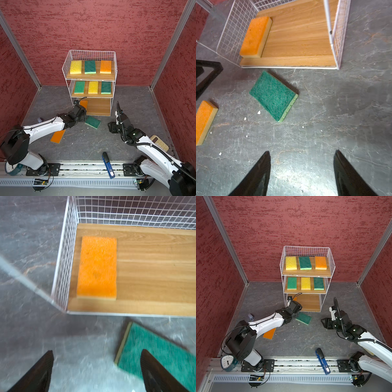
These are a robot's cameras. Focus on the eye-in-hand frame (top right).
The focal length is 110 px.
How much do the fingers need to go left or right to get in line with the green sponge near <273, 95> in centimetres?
left 5.8 centimetres
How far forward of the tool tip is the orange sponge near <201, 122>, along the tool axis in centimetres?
21.2 centimetres
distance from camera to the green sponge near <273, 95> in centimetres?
25.1 centimetres
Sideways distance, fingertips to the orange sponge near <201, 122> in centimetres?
left 30.5 centimetres
